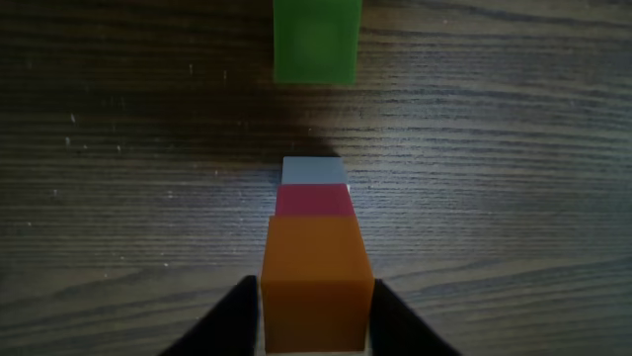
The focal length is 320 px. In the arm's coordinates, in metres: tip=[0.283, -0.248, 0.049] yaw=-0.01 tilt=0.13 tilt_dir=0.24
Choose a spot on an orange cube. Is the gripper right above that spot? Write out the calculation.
Orange cube: pixel (317, 275)
Where the gripper would land: (309, 297)
Gap right in the picture ~ 0.002 m
Gap up in the picture ~ 0.018 m
Picture right, in the arm's axes = (cos(yaw), sin(yaw)) = (cos(-0.01), sin(-0.01)) = (1.000, -0.010)
Picture up, in the arm's axes = (-sin(yaw), cos(yaw)) = (0.010, 1.000)
Move = gap right * picture right + gap up * picture up = 0.002 * (1.000, -0.010) + 0.018 * (0.010, 1.000) = (0.002, 0.018) m
Goal = tip + move = (0.283, -0.248) + (0.002, 0.018) = (0.285, -0.230) m
Length of the move = sqrt(0.002**2 + 0.018**2) = 0.018 m
Lined up (within 0.02 m)? 0.018 < 0.02, so yes
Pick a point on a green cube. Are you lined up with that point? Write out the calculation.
Green cube: pixel (317, 24)
Where the gripper would land: (309, 297)
Gap right in the picture ~ 0.005 m
Gap up in the picture ~ 0.075 m
Picture right, in the arm's axes = (cos(yaw), sin(yaw)) = (cos(-0.01), sin(-0.01)) = (1.000, -0.010)
Picture up, in the arm's axes = (-sin(yaw), cos(yaw)) = (0.010, 1.000)
Move = gap right * picture right + gap up * picture up = 0.005 * (1.000, -0.010) + 0.075 * (0.010, 1.000) = (0.006, 0.075) m
Goal = tip + move = (0.283, -0.248) + (0.006, 0.075) = (0.289, -0.173) m
Length of the move = sqrt(0.006**2 + 0.075**2) = 0.075 m
Lined up (within 0.02 m)? 0.075 >= 0.02, so no
